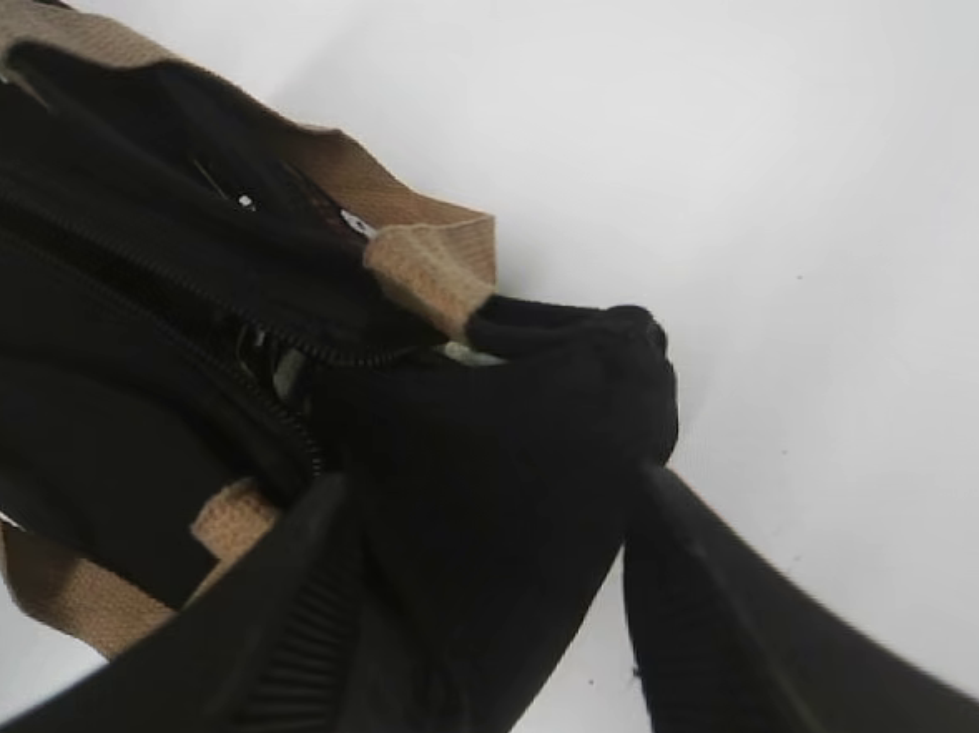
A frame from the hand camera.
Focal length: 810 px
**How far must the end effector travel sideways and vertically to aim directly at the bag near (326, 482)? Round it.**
2 centimetres to the left / 1 centimetre up

